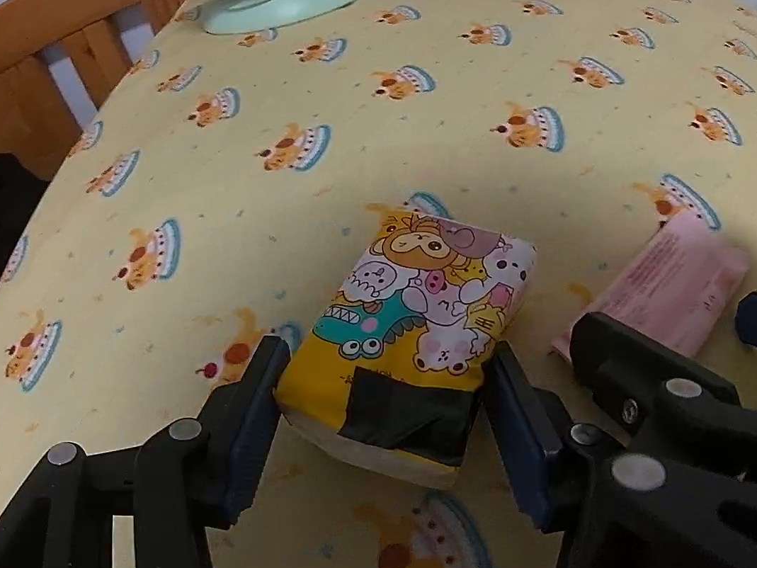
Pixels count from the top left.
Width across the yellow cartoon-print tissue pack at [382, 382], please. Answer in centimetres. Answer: Around 4.3 centimetres.
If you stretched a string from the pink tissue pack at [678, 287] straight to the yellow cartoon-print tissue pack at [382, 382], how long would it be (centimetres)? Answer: Around 10.4 centimetres.
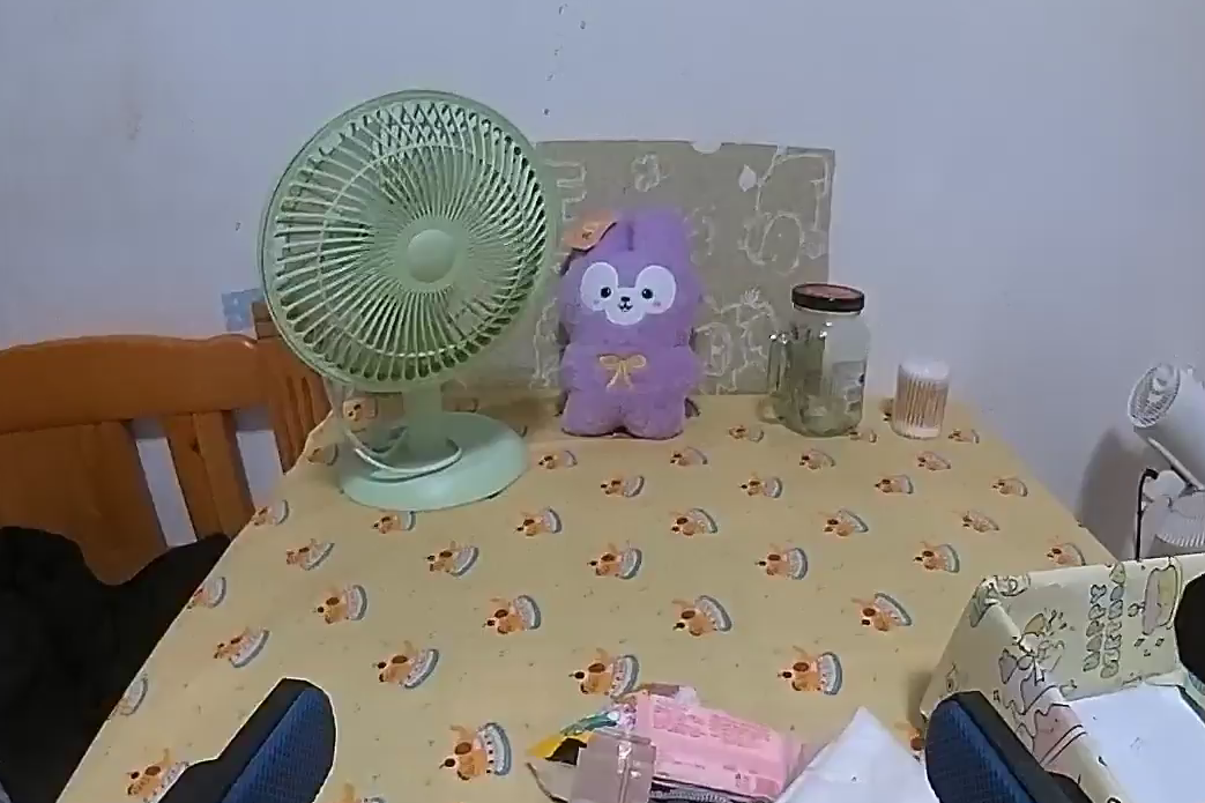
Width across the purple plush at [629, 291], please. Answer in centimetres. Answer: Around 12.5 centimetres.
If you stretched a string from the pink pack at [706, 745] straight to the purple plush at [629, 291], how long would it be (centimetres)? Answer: Around 46.2 centimetres.
